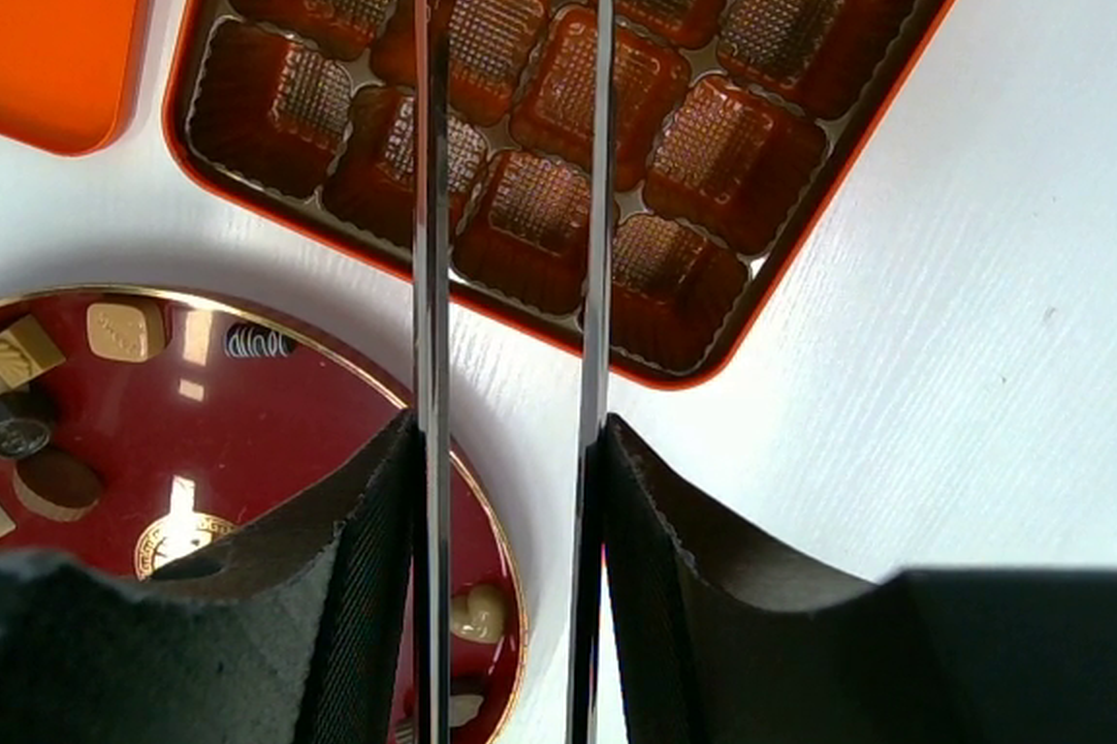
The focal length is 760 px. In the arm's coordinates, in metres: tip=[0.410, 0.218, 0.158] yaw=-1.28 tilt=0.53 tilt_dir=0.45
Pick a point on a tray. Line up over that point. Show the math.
Tray: at (776, 26)
Where the gripper would land: (542, 284)
Gap right in the image: about 0.070 m
Gap up in the image: about 0.078 m
Image right, in the arm's axes = (cos(yaw), sin(yaw)) = (cos(-1.28), sin(-1.28)) = (0.287, -0.958)
Image up, in the arm's axes = (-sin(yaw), cos(yaw)) = (0.958, 0.287)
Move = gap right * image right + gap up * image up = 0.070 * (0.287, -0.958) + 0.078 * (0.958, 0.287) = (0.095, -0.045) m
Goal = tip + move = (0.410, 0.218) + (0.095, -0.045) = (0.505, 0.173) m
Length of the move = sqrt(0.095^2 + (-0.045)^2) = 0.105 m
Lined up before moving (within 0.02 m)? 0.105 >= 0.02, so no
